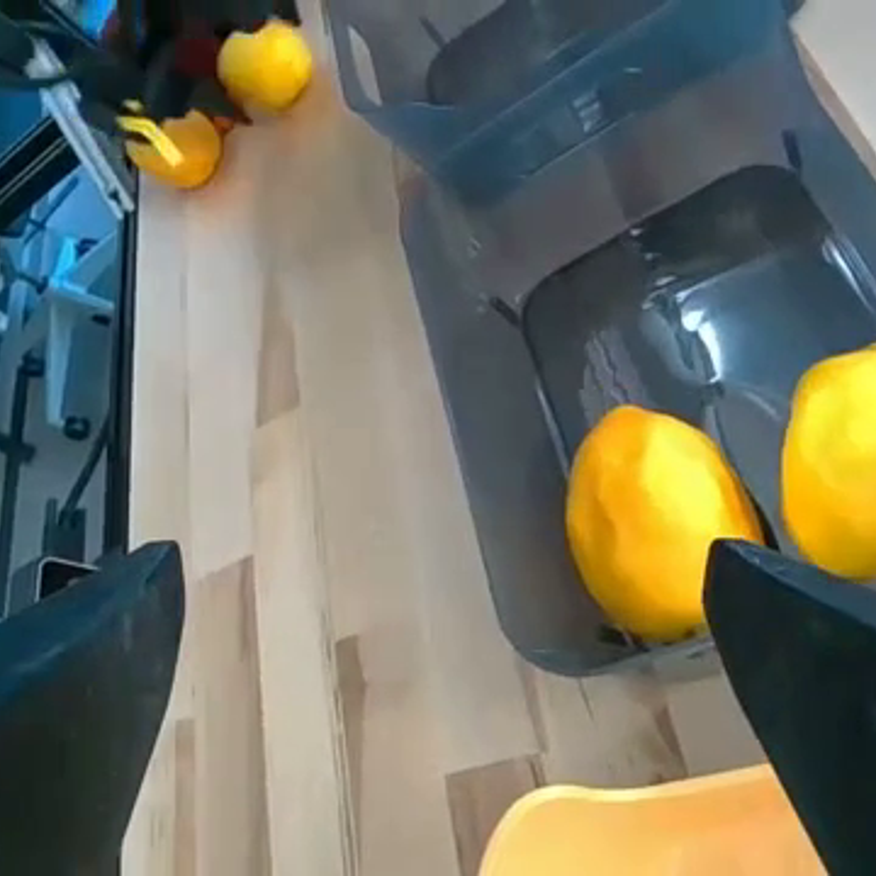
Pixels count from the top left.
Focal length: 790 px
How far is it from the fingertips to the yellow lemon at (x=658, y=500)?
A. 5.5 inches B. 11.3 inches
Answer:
A. 5.5 inches
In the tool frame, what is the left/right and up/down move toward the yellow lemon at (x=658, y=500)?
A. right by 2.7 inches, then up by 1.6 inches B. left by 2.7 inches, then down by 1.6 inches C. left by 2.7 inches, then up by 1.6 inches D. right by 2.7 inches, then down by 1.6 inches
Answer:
D. right by 2.7 inches, then down by 1.6 inches
